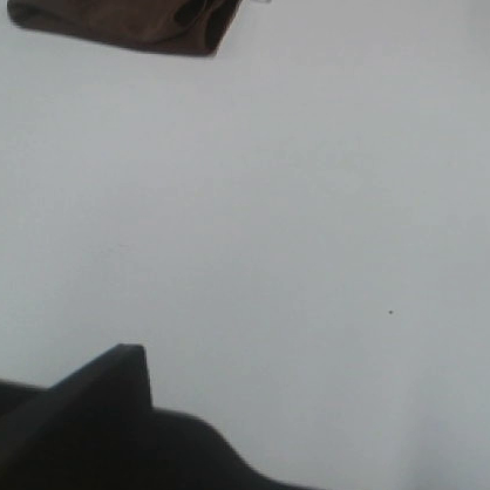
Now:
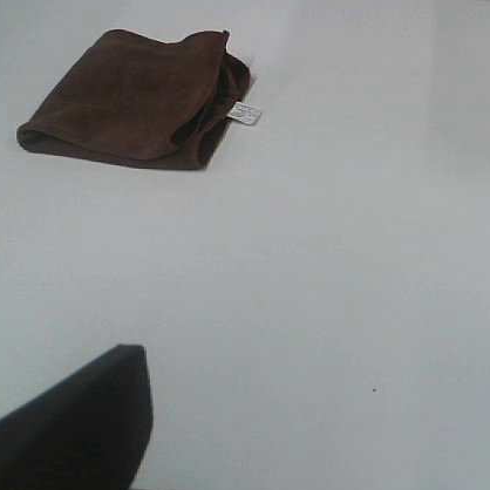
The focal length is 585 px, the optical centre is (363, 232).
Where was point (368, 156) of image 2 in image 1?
[397, 44]
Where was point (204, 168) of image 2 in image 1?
[212, 53]
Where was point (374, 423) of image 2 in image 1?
[390, 346]
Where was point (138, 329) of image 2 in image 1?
[146, 236]
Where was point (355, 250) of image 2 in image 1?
[378, 156]
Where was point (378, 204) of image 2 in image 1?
[405, 103]
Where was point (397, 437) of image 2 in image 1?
[414, 362]
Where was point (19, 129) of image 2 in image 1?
[9, 1]
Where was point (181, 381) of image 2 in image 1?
[191, 293]
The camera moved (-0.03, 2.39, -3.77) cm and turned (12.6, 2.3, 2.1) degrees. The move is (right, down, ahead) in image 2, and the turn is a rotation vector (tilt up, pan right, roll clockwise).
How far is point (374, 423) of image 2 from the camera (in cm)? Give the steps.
Match in image 1: (390, 346)
Lens distortion: small
Without the rotation = (390, 346) rotated by (-12.6, -2.3, -2.1) degrees = (374, 487)
Disparity in y = 487 - 423 = 64 px
Pixels from centre = 487 - 232 = 255 px
Depth = (focal length * move down - pixels from centre * move ahead) / disparity = (585 * 2.39 - 255 * (-3.77)) / 64 = (1398.15 - (-961.35)) / 64 = 2359.5 / 64 = 36.9 cm
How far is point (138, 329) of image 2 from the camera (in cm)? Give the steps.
Match in image 1: (146, 236)
Lens distortion: small
Without the rotation = (146, 236) rotated by (-12.6, -2.3, -2.1) degrees = (115, 377)
Disparity in y = 377 - 329 = 48 px
Pixels from centre = 377 - 232 = 145 px
Depth = (focal length * move down - pixels from centre * move ahead) / disparity = (585 * 2.39 - 145 * (-3.77)) / 48 = (1398.15 - (-546.65)) / 48 = 1944.8 / 48 = 40.5 cm
